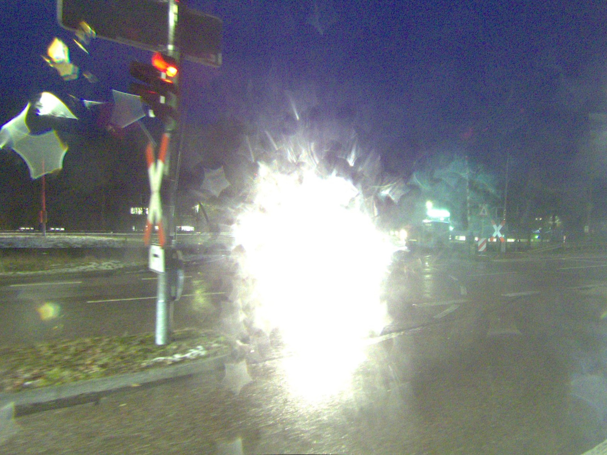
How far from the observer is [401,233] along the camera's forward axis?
57642mm

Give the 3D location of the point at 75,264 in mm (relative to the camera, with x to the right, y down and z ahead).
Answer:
(-7298, 1151, 11950)

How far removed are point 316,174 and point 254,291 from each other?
4933 cm

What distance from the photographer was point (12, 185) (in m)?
45.2

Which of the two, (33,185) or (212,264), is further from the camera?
(33,185)

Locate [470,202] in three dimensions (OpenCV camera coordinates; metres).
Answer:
(9.88, -1.42, 22.13)

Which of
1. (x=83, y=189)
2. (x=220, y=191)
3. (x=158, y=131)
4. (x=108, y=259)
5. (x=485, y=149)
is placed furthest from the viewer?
(x=220, y=191)

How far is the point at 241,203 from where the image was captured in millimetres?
56824

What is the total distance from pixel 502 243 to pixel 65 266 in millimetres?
21242

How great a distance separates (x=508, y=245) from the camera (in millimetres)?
21281

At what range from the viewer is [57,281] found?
9960 millimetres

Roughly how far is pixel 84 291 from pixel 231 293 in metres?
3.36

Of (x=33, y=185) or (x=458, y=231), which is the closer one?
(x=458, y=231)

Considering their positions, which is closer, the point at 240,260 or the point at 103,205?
the point at 240,260

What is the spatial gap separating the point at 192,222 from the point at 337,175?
26.1 m

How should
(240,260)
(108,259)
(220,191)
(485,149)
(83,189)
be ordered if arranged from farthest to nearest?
(220,191)
(83,189)
(485,149)
(240,260)
(108,259)

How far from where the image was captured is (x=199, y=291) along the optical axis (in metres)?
8.83

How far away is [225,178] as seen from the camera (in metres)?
53.3

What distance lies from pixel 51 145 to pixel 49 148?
80.7 inches

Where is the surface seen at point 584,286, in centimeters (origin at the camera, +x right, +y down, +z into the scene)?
(762, 154, 1011)

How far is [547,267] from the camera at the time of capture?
49.8ft

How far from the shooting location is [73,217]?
44.8 m

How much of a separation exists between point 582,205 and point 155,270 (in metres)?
43.2
